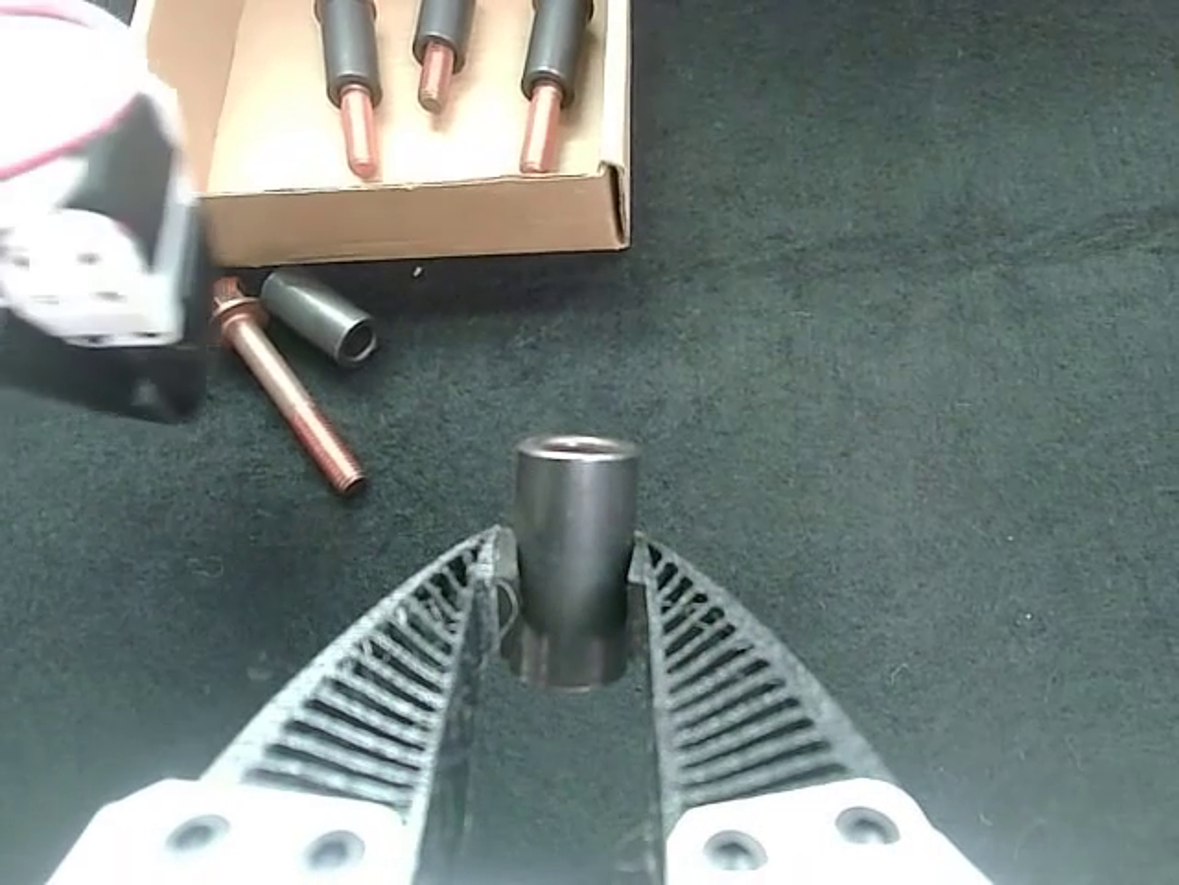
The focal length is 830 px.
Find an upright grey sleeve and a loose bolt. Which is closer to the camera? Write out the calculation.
Upright grey sleeve: at (575, 526), depth ≈ 12.2 cm
Loose bolt: at (286, 395), depth ≈ 24.8 cm
Compare the depths: 12.2 < 24.8
Closer to the camera: upright grey sleeve
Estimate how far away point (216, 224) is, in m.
0.249
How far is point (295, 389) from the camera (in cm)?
24.9
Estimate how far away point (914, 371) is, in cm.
23.8
